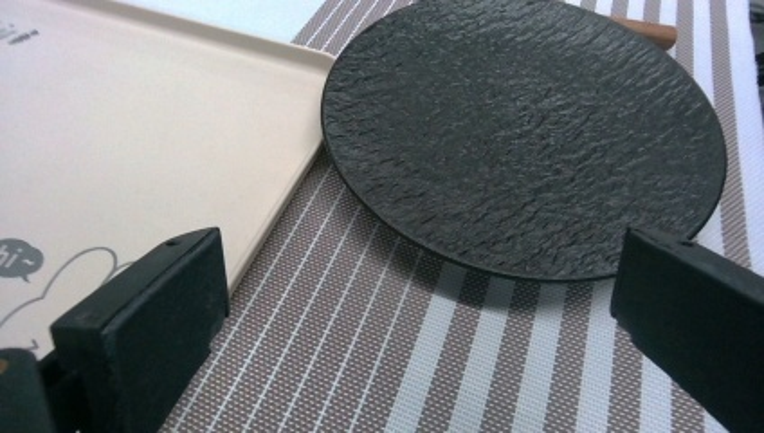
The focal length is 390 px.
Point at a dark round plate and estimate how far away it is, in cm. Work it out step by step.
Location: (523, 138)
Opposite edges: (327, 140), (723, 140)
Apparent span = 723 - 327 = 396 px
Physical span ~ 20.2 cm
Distance = focal length * physical span / apparent span = 390 * 20.2 / 396 = 19.9 cm
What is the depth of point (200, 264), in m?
0.078
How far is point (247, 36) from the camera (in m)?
0.262
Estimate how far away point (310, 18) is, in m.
0.293
